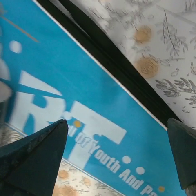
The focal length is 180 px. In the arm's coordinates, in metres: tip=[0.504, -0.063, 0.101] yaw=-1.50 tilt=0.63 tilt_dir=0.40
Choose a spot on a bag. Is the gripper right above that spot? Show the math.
Bag: at (78, 106)
Spot straight below the gripper: (131, 98)
Error right in the picture ≈ -0.076 m
Error up in the picture ≈ -0.018 m
Picture right, in the arm's axes = (cos(yaw), sin(yaw)) = (cos(-1.50), sin(-1.50)) = (0.071, -0.997)
Picture up, in the arm's axes = (-sin(yaw), cos(yaw)) = (0.997, 0.071)
Move = error right * picture right + error up * picture up = -0.076 * (0.071, -0.997) + (-0.018) * (0.997, 0.071) = (-0.023, 0.074) m
Target = tip + move = (0.504, -0.063) + (-0.023, 0.074) = (0.481, 0.011) m
Length of the move = sqrt((-0.023)^2 + 0.074^2) = 0.077 m
Lined up (within 0.02 m)? 0.077 >= 0.02, so no
